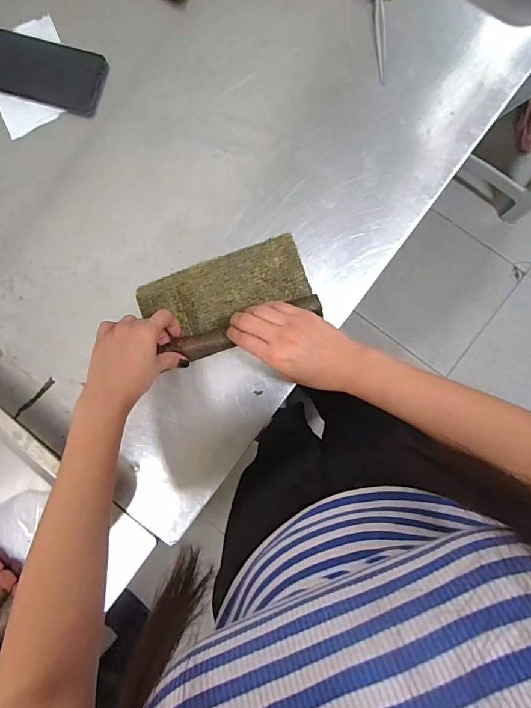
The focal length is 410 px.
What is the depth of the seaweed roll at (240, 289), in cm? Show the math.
Endpoints: (142, 317), (301, 260)
Actual size ~ 19.6 cm
Size in the image = sqrt((301 - 142)**2 + (317 - 260)**2) = 169 px
Distance from the camera = focal length * actual size / size in the image = 410 * 19.6 / 169 = 47.6 cm
